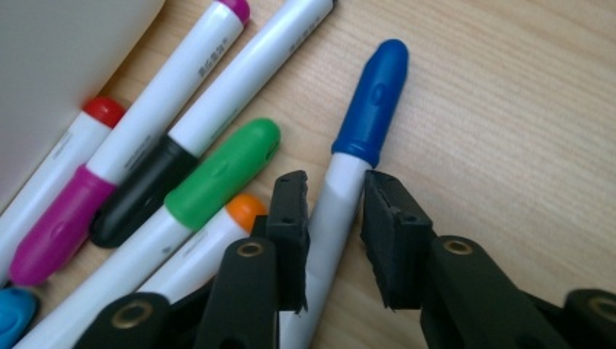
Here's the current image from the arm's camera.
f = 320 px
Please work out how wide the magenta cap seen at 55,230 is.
1.6 centimetres
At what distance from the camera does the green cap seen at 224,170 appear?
10.8 centimetres
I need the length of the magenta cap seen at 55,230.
4.6 centimetres
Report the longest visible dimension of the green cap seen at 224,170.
4.6 centimetres
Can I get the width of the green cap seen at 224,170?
1.6 centimetres
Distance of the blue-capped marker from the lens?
11.1 centimetres
